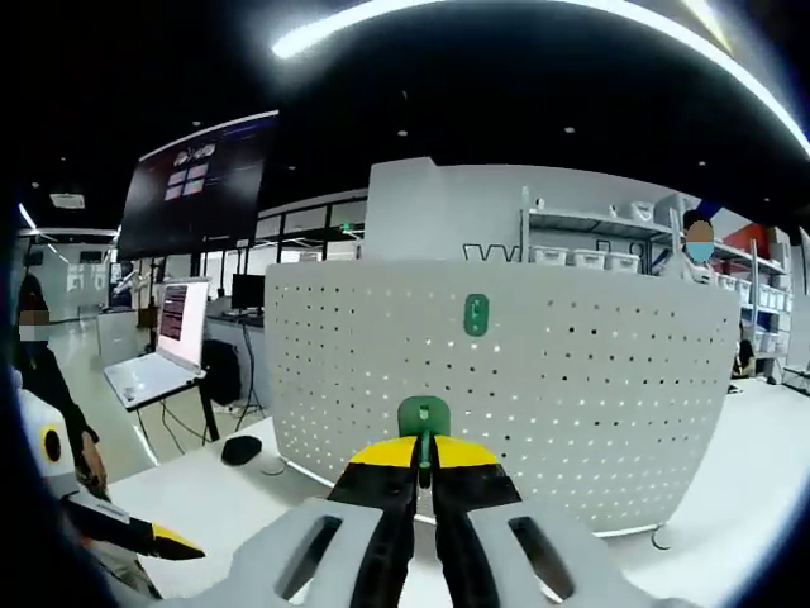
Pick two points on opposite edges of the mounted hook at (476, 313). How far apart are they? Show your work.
Real size ≈ 4.4 cm
Edge pixels: (476, 294), (476, 336)
Size in the image = 336 - 294 = 42 px
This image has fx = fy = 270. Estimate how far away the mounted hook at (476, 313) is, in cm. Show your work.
Distance from the camera = focal length × real size / size in the image = 270 × 4.4 / 42 = 28.3 cm
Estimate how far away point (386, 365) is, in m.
0.32
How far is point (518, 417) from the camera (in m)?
0.27
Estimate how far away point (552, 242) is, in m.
2.44
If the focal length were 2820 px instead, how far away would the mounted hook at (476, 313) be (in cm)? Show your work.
Distance from the camera = focal length × real size / size in the image = 2820 × 4.4 / 42 = 295.4 cm
